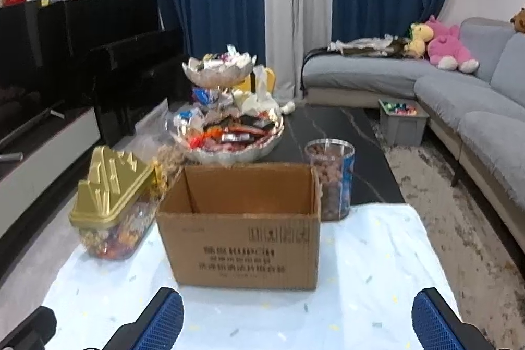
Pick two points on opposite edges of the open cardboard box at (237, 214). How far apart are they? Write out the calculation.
Real span ≈ 20.3 cm
Edge pixels: (236, 288), (239, 165)
Apparent span = sqrt((239 - 236)^2 + (288 - 165)^2) = 123 px
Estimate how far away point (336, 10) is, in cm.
242.2
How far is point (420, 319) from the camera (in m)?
0.11
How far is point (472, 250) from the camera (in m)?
1.12
